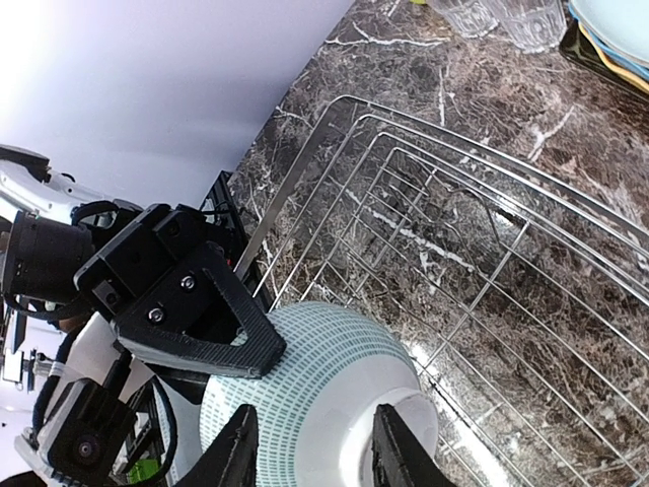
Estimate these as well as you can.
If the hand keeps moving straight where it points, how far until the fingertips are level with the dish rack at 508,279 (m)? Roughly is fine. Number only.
0.16

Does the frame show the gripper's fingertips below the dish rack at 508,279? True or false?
true

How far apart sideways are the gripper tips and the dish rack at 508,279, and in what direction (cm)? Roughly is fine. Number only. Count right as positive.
16

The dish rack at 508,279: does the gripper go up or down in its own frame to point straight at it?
down

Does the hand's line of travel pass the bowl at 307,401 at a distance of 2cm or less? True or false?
true

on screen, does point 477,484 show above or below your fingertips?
below

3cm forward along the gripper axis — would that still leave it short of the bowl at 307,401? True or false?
false

